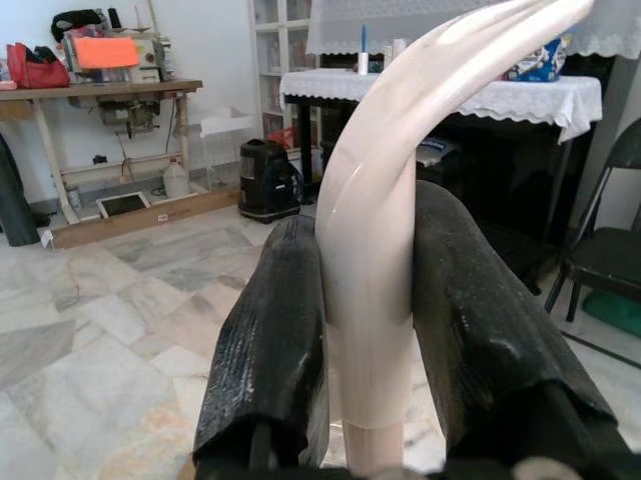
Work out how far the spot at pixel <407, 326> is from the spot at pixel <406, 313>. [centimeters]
0.4 cm
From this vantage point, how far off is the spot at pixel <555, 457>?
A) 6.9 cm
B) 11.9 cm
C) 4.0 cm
A
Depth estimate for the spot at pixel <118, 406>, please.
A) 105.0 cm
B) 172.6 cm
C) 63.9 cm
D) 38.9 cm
A
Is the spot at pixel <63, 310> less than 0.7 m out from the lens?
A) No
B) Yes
A
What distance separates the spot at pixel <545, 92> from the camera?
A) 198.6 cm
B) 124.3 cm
B
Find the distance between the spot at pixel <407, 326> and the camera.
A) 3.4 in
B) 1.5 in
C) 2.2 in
A
